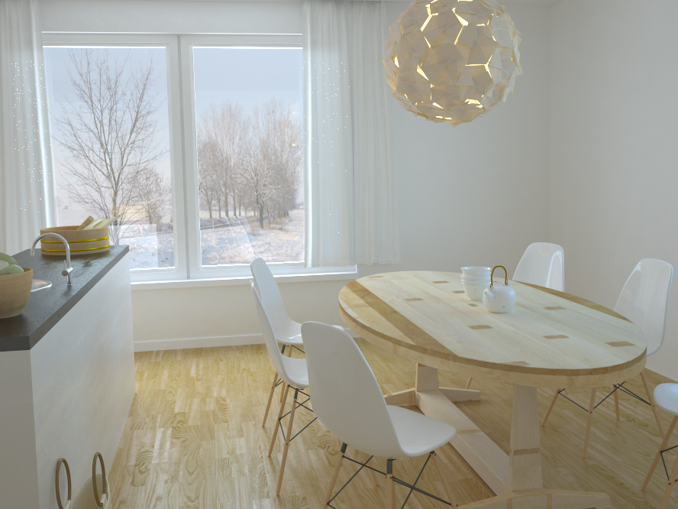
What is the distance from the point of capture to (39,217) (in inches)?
197

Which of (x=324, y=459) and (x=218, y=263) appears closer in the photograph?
(x=324, y=459)

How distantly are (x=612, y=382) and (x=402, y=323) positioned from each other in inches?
35.7

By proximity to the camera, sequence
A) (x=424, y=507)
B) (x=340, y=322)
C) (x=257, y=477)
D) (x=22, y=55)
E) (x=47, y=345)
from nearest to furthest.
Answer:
(x=47, y=345)
(x=424, y=507)
(x=257, y=477)
(x=22, y=55)
(x=340, y=322)

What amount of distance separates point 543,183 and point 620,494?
3.34 meters

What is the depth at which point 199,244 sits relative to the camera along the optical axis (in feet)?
17.7

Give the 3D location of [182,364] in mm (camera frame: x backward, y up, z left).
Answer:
(-4948, -800, 1143)

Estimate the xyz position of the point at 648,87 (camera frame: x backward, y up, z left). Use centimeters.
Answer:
(-446, 110, -204)

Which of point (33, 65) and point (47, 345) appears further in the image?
point (33, 65)

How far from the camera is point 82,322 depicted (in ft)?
8.65

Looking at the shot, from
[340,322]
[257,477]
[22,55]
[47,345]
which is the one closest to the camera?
[47,345]

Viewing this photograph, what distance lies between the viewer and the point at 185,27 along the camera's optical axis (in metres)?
5.09

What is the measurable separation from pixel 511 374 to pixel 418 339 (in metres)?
0.44

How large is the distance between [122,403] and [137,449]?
13.5 inches

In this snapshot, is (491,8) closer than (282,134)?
Yes

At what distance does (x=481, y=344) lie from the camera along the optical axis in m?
2.57

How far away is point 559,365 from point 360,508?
108 centimetres

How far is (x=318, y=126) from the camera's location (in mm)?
5342

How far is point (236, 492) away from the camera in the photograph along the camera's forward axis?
2982mm

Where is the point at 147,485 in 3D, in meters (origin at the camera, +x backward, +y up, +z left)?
(-3.05, -1.03, 0.86)

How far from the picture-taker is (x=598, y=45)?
16.4 ft

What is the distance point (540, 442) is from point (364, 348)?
2002 mm

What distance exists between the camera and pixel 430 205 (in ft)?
18.5
